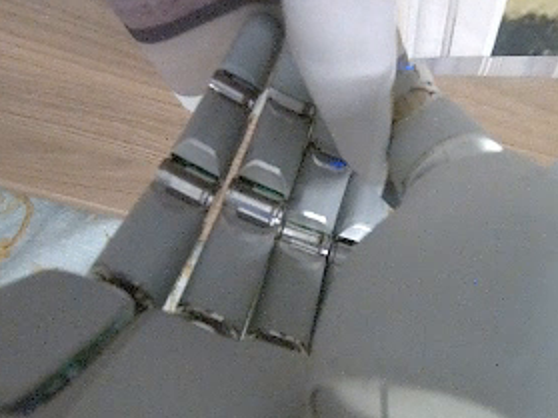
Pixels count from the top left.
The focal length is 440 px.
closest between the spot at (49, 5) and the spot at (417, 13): spot at (417, 13)
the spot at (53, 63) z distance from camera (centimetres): 39.4
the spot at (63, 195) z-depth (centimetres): 52.8
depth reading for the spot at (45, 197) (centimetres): 54.5
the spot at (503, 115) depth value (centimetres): 30.1
